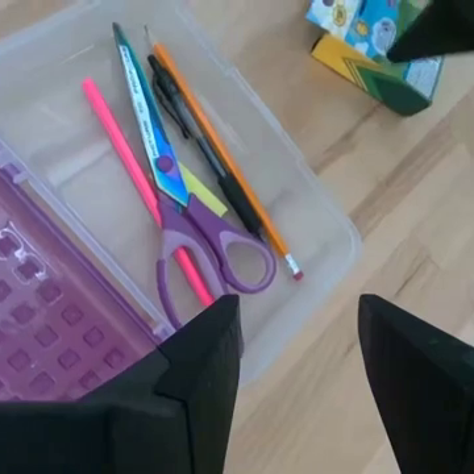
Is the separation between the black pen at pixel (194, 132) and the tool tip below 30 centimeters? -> Yep.
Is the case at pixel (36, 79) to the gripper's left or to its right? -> Left.
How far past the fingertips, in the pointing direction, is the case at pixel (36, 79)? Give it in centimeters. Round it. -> 16 centimeters.
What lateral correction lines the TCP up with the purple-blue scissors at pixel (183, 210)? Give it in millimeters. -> Left by 57 millimeters.
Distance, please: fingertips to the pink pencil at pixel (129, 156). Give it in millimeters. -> 180 millimeters.
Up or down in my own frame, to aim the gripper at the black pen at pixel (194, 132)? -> Up.
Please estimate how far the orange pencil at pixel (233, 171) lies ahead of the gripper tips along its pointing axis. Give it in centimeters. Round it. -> 18 centimeters.
